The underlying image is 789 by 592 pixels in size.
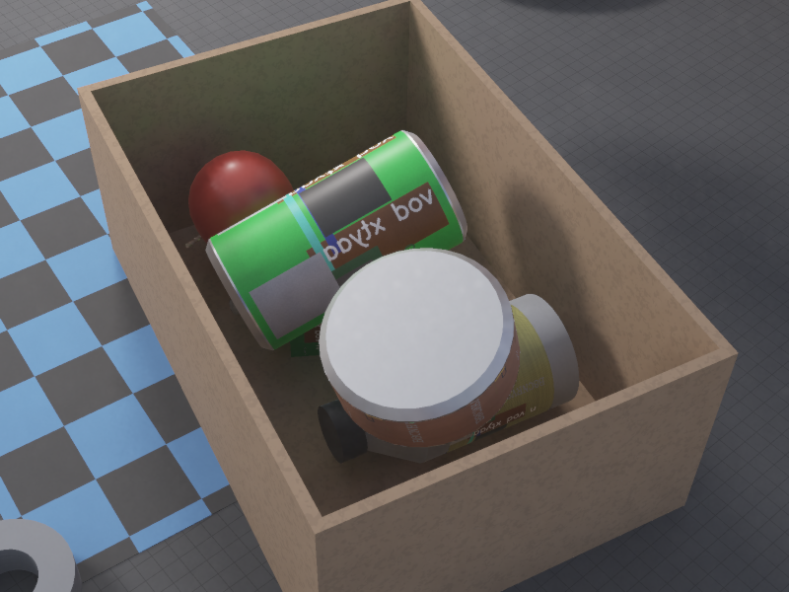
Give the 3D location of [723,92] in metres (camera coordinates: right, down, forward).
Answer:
(0.227, -0.140, 0.837)

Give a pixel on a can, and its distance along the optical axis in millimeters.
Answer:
(333, 236), 595 millimeters

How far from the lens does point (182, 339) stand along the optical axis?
1.953 feet

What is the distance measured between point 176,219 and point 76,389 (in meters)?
0.13

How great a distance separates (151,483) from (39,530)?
6.2 centimetres

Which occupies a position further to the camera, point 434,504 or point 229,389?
point 229,389

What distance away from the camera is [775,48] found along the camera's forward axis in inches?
34.30

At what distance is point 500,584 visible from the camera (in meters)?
0.57

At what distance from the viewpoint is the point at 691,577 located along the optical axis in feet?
1.92

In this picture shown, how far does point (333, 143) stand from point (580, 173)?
16.1cm

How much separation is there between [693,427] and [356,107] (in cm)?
29.6

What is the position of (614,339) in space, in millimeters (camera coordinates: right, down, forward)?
(110, 22, 608)

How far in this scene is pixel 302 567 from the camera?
50.7 centimetres

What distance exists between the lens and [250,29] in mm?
877

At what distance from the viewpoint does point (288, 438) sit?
24.85 inches

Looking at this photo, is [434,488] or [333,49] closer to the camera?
[434,488]

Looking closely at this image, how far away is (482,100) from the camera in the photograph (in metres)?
0.65

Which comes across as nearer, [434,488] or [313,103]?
[434,488]
